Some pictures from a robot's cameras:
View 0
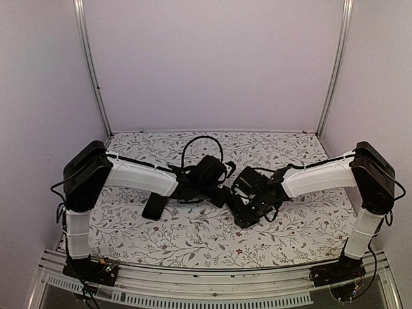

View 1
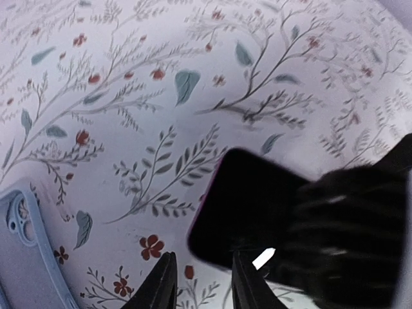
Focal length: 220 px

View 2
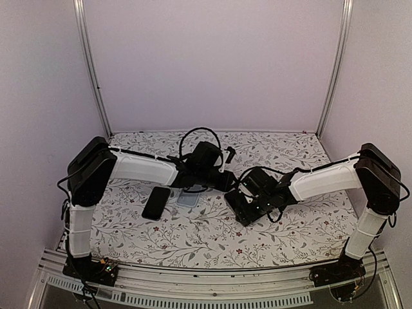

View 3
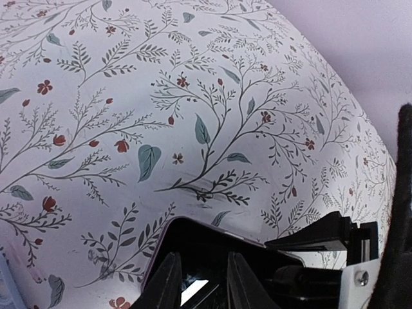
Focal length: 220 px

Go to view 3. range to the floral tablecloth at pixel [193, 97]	22.3 centimetres.
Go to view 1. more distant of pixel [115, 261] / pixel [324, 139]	Pixel [324, 139].
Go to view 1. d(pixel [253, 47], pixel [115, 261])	20.6 centimetres.
